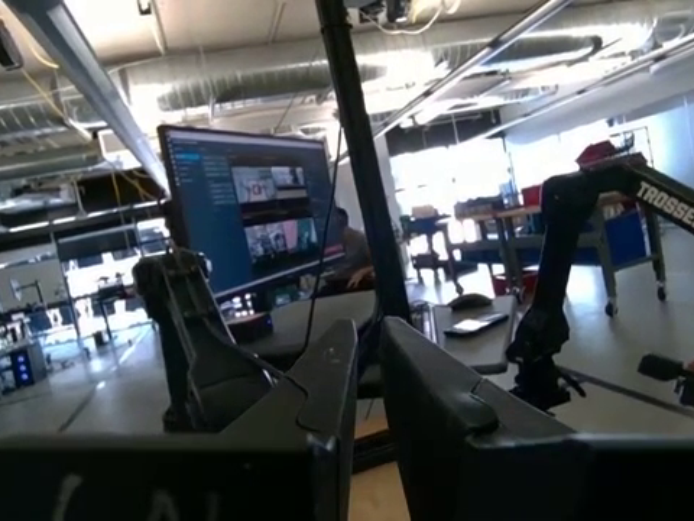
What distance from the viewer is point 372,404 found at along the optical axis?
3.222 feet

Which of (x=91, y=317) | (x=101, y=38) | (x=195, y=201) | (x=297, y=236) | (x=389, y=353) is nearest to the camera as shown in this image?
(x=389, y=353)

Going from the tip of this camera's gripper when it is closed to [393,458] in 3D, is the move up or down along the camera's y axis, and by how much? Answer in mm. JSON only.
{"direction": "down", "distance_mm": 296}

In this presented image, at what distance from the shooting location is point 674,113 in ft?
17.327

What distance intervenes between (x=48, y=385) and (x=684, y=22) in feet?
24.842

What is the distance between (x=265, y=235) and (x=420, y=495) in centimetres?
120.5

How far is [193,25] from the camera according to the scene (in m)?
3.594

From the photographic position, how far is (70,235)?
525.7 centimetres

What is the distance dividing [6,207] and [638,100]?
735.7 centimetres

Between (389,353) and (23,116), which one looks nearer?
(389,353)

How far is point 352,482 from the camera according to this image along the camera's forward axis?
705mm

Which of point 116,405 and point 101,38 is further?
point 116,405

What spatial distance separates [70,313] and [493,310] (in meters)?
5.327

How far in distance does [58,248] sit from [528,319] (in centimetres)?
570.5

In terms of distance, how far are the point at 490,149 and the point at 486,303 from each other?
4.798m

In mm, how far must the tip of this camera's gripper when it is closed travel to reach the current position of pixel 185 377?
333

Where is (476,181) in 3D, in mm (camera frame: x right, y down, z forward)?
(1531, -937, 5661)

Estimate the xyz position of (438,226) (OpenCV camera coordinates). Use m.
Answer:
(1.037, -0.386, 5.397)

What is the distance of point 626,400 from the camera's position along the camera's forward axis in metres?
2.505

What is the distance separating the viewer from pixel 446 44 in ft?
13.834

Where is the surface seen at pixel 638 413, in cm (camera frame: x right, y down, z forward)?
(142.9, 75.0, 234.8)

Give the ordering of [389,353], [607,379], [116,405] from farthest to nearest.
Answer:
[116,405] > [607,379] > [389,353]

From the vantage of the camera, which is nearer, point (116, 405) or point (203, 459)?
point (203, 459)

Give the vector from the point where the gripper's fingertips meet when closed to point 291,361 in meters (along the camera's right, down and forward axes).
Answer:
(-0.124, 0.195, 0.885)

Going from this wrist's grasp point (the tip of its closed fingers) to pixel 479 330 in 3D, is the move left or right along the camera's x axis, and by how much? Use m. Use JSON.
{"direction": "right", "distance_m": 0.302}

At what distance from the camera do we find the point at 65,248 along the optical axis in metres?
5.226

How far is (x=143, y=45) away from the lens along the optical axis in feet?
12.040
